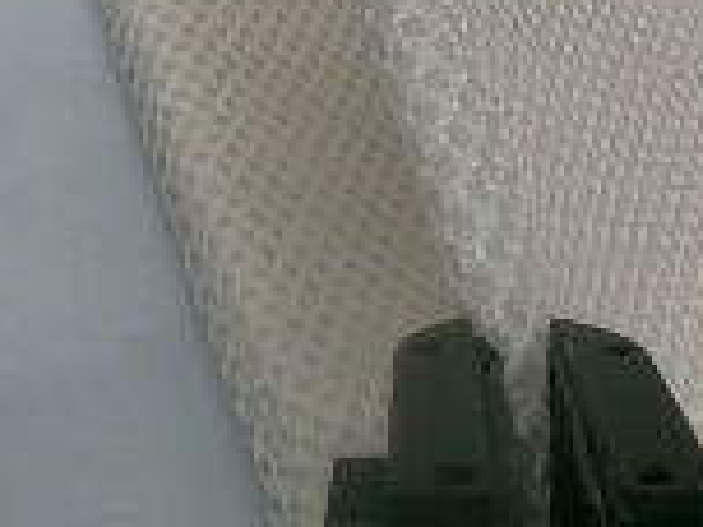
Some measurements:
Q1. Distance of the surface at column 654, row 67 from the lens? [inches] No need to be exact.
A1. 7in

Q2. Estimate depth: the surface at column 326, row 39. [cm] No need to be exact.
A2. 18cm

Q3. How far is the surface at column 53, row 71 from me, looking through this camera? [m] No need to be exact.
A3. 0.18m

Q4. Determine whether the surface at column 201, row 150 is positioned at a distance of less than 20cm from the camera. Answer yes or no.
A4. Yes

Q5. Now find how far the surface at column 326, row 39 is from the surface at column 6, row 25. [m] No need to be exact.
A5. 0.06m

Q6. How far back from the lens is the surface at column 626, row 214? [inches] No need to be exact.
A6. 7in

